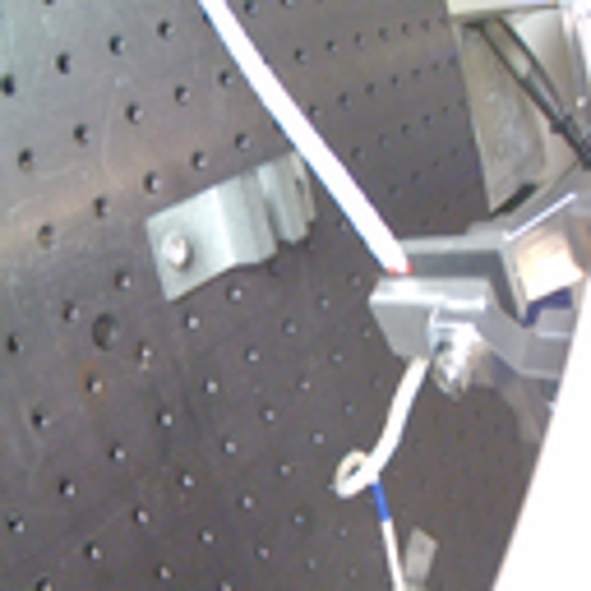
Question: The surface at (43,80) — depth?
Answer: I'd estimate 7in.

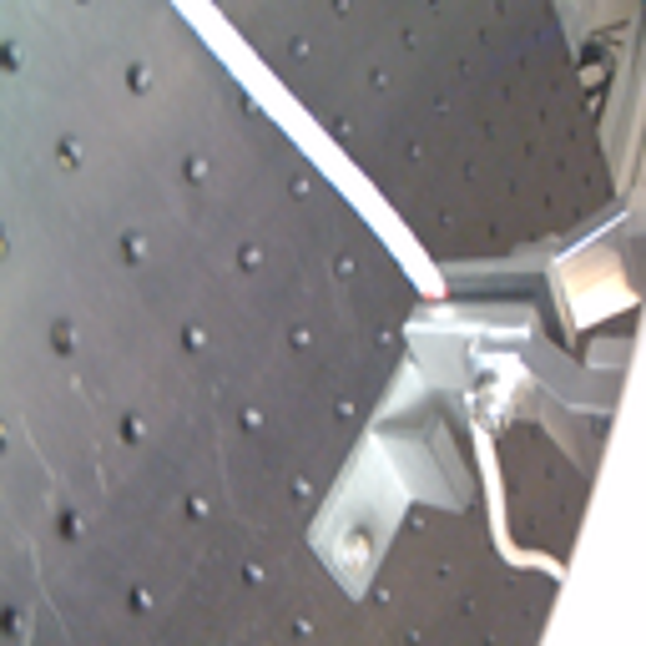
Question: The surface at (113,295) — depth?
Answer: I'd estimate 5in.

